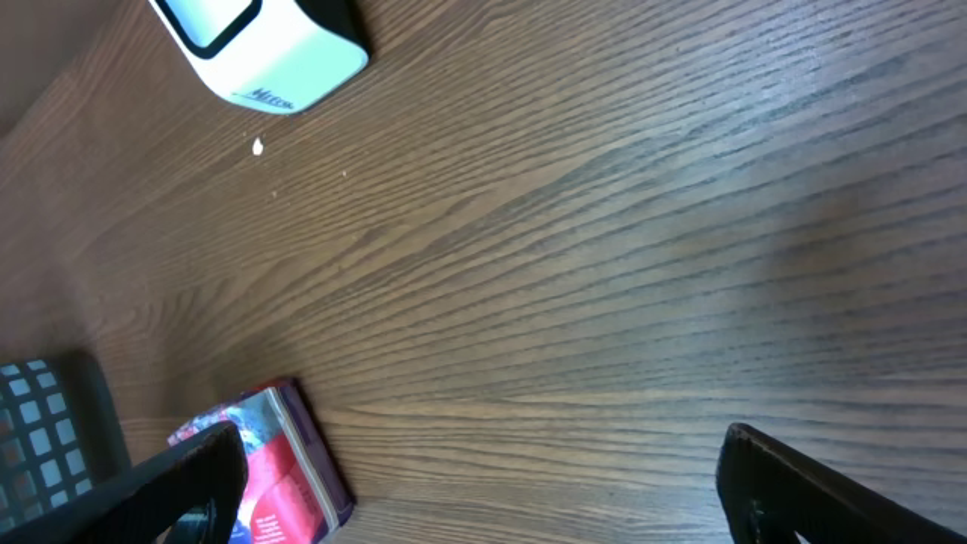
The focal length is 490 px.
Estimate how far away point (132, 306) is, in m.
0.521
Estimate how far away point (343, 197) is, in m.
0.330
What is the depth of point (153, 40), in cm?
40.9
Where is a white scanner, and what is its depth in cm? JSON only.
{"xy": [274, 52], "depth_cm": 26.0}
